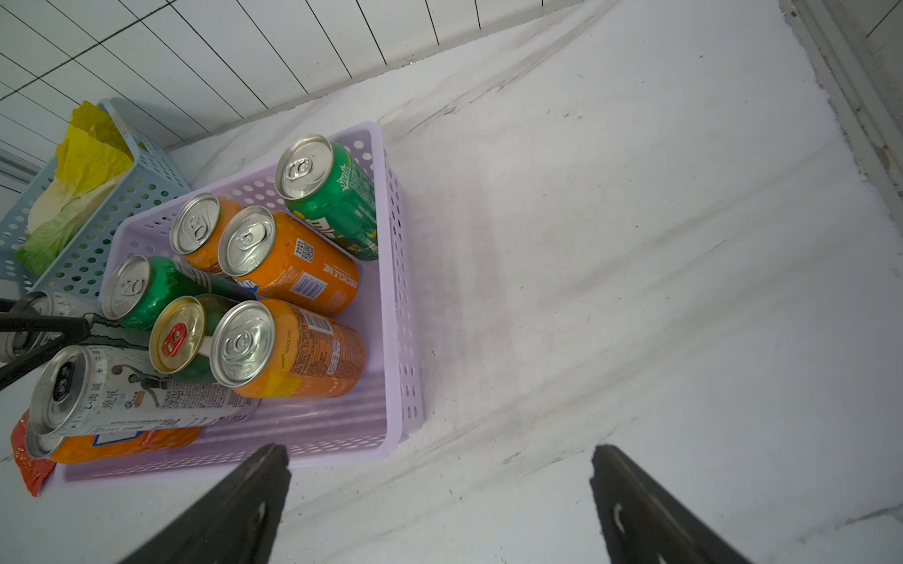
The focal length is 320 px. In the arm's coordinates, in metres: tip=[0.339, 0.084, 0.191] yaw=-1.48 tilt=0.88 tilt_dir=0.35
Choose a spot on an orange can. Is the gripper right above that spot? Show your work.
Orange can: at (277, 257)
Going straight down, the gripper lands at: (507, 432)
Offset right in the picture: about -0.147 m
Offset up in the picture: about 0.113 m
Picture right, in the arm's axes = (cos(yaw), sin(yaw)) = (cos(-1.48), sin(-1.48)) = (0.091, -0.996)
Picture up, in the arm's axes = (-sin(yaw), cos(yaw)) = (0.996, 0.091)
Move = offset right * picture right + offset up * picture up = -0.147 * (0.091, -0.996) + 0.113 * (0.996, 0.091) = (0.099, 0.157) m
Goal = tip + move = (0.339, 0.084) + (0.099, 0.157) = (0.438, 0.241) m
Distance to move = sqrt(0.099^2 + 0.157^2) = 0.186 m
Lined up (within 0.02 m)? 0.186 >= 0.02, so no
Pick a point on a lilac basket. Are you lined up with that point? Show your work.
Lilac basket: at (346, 429)
Going straight down, the gripper lands at: (507, 432)
Offset right in the picture: about -0.148 m
Offset up in the picture: about -0.001 m
Picture right, in the arm's axes = (cos(yaw), sin(yaw)) = (cos(-1.48), sin(-1.48)) = (0.091, -0.996)
Picture up, in the arm's axes = (-sin(yaw), cos(yaw)) = (0.996, 0.091)
Move = offset right * picture right + offset up * picture up = -0.148 * (0.091, -0.996) + (-0.001) * (0.996, 0.091) = (-0.014, 0.147) m
Goal = tip + move = (0.339, 0.084) + (-0.014, 0.147) = (0.325, 0.231) m
Distance to move = sqrt((-0.014)^2 + 0.147^2) = 0.148 m
Lined up (within 0.02 m)? 0.148 >= 0.02, so no
